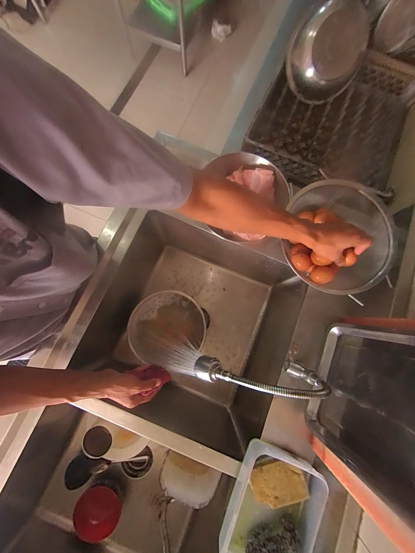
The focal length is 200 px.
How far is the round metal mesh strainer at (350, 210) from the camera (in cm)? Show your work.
Edge pixels: (336, 178), (336, 295)
Physical size ≈ 29.2 cm
Apparent size = 295 − 178 = 117 px
Depth = focal length × physical size ÷ apparent size = 200 × 29.2 ÷ 117 = 49.9 cm
